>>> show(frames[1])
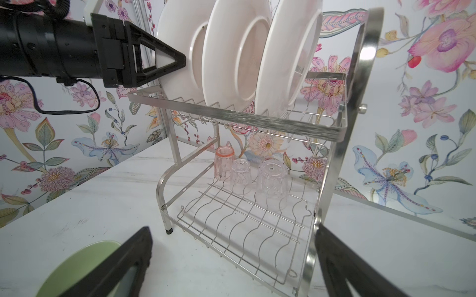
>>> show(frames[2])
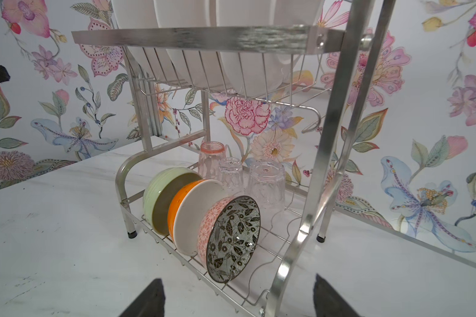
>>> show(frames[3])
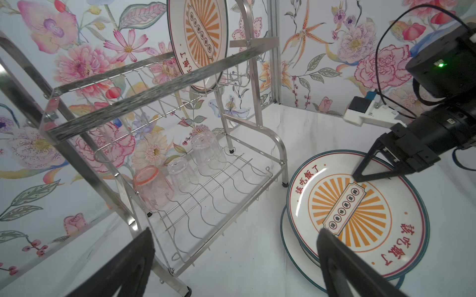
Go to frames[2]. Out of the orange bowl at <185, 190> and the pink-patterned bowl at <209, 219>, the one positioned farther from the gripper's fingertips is the orange bowl.
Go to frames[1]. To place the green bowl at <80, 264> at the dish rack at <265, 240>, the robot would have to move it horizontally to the right in the image.
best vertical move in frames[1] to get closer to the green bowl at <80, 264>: down
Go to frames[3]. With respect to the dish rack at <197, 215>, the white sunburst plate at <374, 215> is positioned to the right in the frame.
